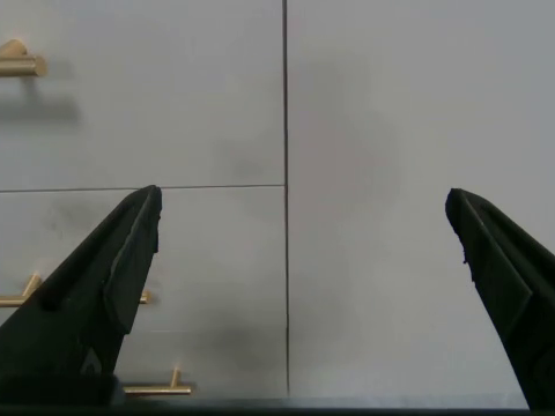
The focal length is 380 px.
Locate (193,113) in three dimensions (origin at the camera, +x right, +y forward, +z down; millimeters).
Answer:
(-61, 274, -69)

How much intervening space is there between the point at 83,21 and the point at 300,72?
5.35 inches

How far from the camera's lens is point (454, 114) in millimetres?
284

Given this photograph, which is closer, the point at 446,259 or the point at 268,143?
the point at 268,143

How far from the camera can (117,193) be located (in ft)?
1.07

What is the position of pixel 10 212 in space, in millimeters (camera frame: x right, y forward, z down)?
(-238, 337, 4)

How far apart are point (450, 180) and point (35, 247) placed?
1.317 feet

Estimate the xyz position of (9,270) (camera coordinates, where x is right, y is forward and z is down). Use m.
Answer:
(-0.284, 0.399, 0.067)

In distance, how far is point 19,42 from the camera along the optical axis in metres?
0.23

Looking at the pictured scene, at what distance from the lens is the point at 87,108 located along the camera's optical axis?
10.45 inches

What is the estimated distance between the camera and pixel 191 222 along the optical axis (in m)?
0.36

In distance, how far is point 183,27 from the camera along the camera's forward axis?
230 millimetres

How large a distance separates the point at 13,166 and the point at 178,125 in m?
0.14

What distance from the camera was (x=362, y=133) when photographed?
0.29 meters

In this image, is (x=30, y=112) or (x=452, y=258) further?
(x=452, y=258)

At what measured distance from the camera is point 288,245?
1.286 feet

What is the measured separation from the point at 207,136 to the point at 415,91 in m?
0.16

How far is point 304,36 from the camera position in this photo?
0.24m

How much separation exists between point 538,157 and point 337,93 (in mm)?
191

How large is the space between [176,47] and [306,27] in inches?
3.28
